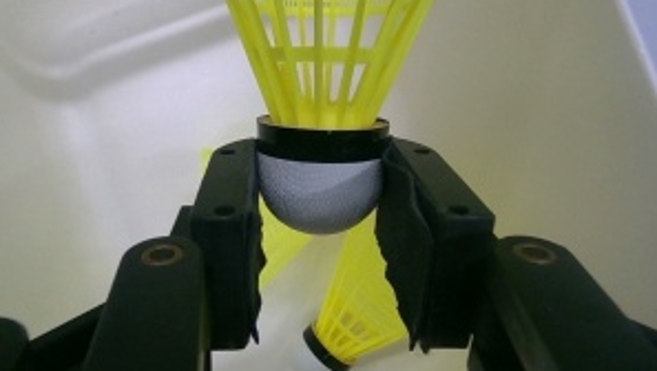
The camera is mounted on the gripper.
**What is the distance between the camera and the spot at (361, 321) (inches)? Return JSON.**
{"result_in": 7.8}

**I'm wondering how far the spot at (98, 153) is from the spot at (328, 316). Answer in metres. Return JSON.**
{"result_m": 0.139}

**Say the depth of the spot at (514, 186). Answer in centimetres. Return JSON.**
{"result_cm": 25.3}

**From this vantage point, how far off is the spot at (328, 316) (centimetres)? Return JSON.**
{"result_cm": 20.6}

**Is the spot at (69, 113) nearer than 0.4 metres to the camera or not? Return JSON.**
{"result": true}

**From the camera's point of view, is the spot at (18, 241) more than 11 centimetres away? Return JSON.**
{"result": true}

